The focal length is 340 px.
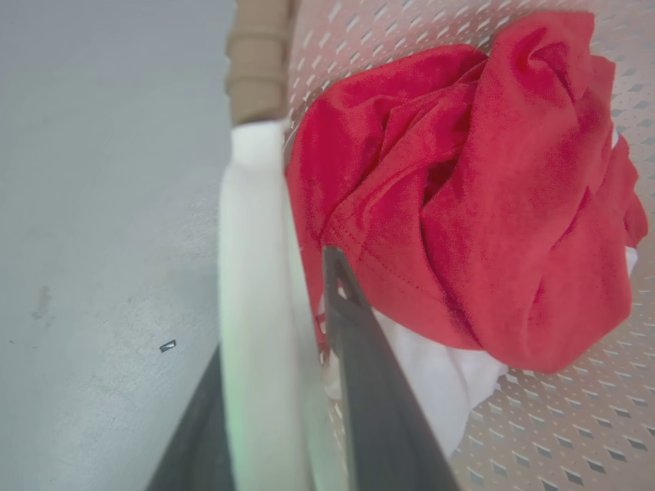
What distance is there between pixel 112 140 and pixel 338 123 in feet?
0.512

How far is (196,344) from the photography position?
232mm

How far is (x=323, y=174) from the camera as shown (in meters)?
0.178

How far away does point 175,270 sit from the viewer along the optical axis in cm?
22.8

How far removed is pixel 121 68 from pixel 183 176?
0.083 meters

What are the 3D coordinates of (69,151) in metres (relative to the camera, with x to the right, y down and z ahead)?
(-0.172, -0.063, 0.210)

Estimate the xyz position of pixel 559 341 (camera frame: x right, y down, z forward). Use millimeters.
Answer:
(112, 47, 164)

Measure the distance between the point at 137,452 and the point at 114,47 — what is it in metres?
0.281

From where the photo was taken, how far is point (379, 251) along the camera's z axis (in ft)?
0.535

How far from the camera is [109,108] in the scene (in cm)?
21.4

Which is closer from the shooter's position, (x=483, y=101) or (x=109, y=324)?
(x=483, y=101)

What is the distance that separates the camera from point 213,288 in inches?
9.17

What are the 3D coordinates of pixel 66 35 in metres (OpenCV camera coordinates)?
(-0.175, -0.141, 0.205)

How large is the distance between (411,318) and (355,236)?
0.152 ft

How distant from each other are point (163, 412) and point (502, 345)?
0.221 m

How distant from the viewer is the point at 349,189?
0.580 ft

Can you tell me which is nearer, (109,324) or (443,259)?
(443,259)

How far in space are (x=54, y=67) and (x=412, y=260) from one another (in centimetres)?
25.8

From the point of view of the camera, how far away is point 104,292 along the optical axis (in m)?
0.219

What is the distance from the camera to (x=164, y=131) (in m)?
0.223

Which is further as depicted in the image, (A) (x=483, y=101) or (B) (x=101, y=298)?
(B) (x=101, y=298)
